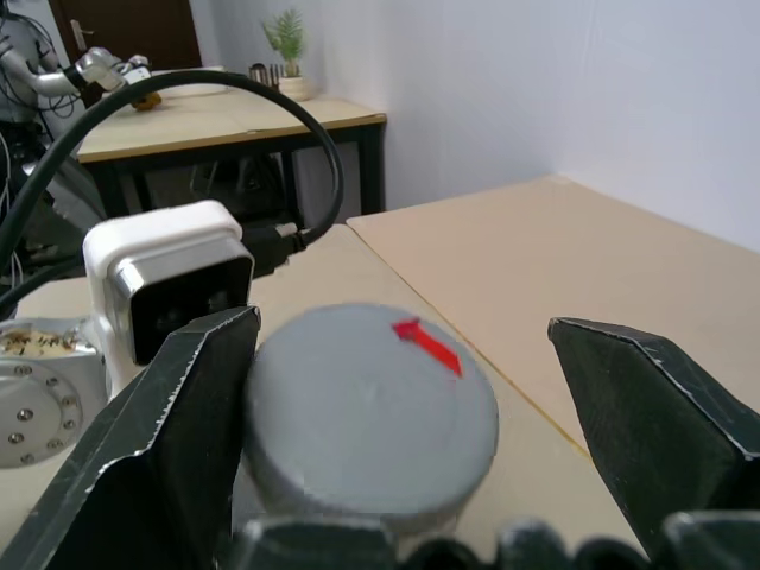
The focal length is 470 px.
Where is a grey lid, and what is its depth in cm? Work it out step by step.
Position in the image: (362, 426)
Edge pixels: (245, 399), (497, 425)
Size in the image = sqrt((497 - 245)**2 + (425 - 399)**2) = 253 px
Actual size ~ 4.5 cm
Depth = focal length * actual size / size in the image = 470 * 4.5 / 253 = 8.4 cm
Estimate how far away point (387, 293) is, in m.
0.508
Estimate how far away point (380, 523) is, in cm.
6.9
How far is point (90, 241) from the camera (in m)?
0.148
